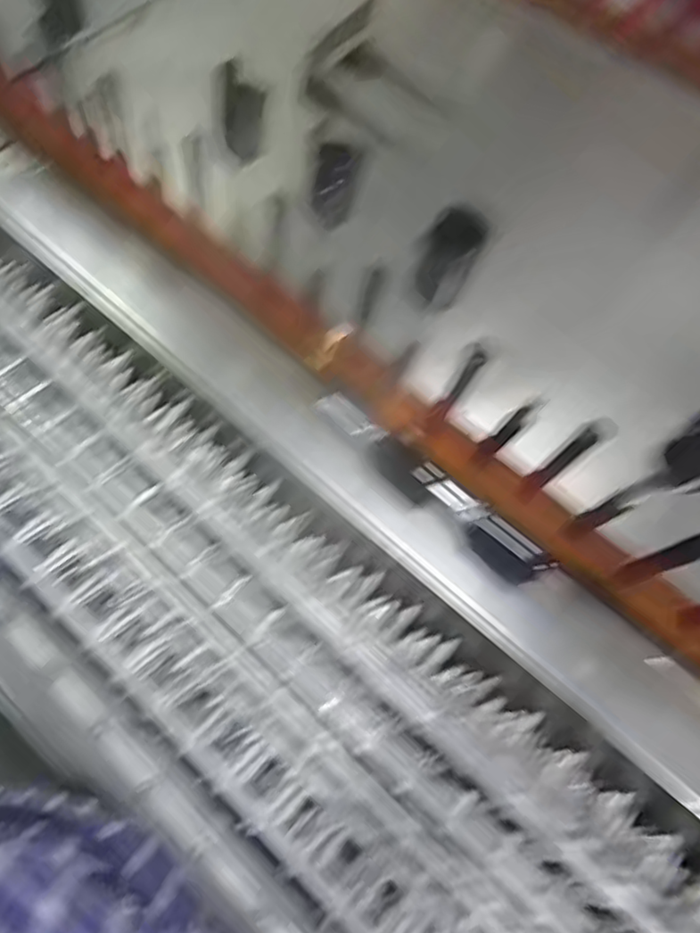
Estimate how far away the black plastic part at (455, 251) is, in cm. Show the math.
Edge pixels: (475, 209), (422, 306)
Real size ≈ 7.6 cm
Size in the image = √((475 - 422)² + (306 - 209)²) = 111 px
Focal length ≈ 650 px
Depth = focal length · real size / size in the image = 650 · 7.6 / 111 = 44.5 cm
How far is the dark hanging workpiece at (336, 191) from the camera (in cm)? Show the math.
Edge pixels: (343, 142), (324, 229)
Real size ≈ 6.7 cm
Size in the image = √((343 - 324)² + (229 - 142)²) = 89 px
Depth = focal length · real size / size in the image = 650 · 6.7 / 89 = 48.9 cm
